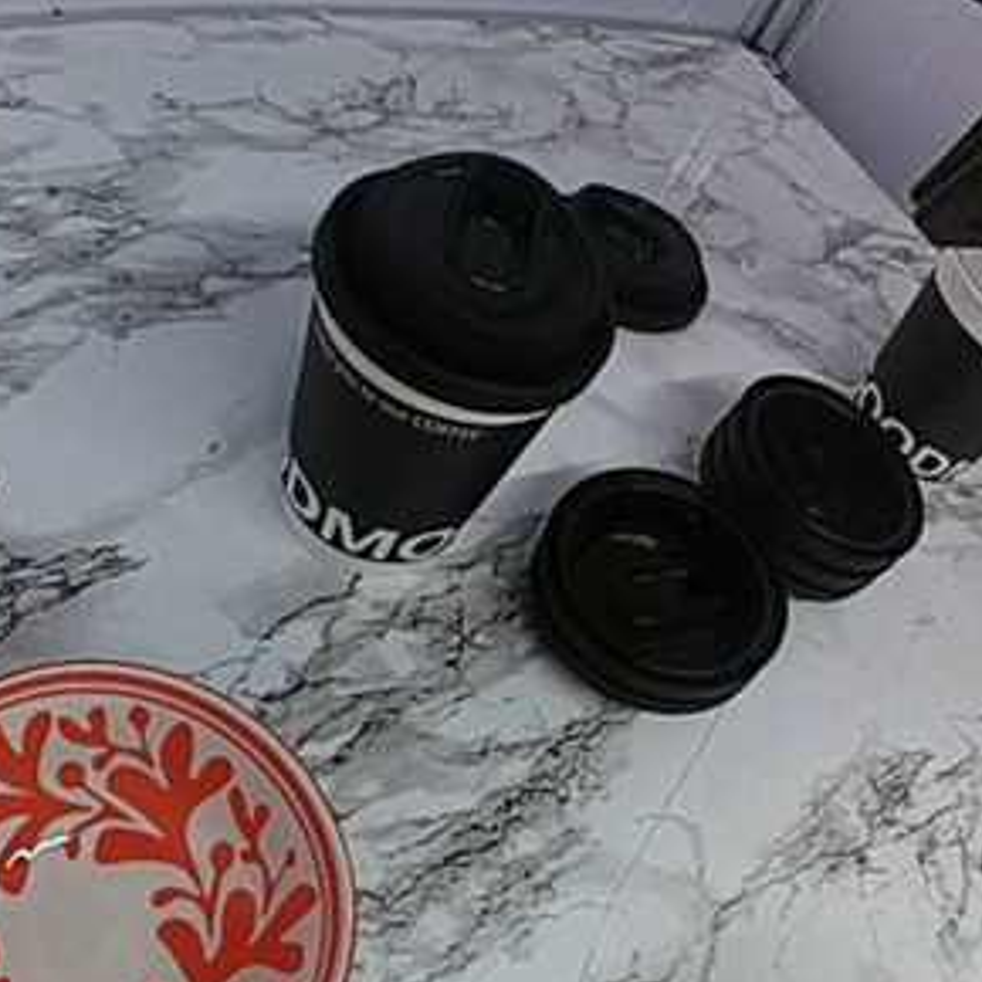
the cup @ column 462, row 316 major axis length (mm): 130
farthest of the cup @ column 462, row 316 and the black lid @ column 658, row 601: black lid
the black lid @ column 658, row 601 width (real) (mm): 88
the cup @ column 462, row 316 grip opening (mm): 81
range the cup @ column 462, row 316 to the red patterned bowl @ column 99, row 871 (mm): 172
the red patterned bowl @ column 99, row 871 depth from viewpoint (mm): 281
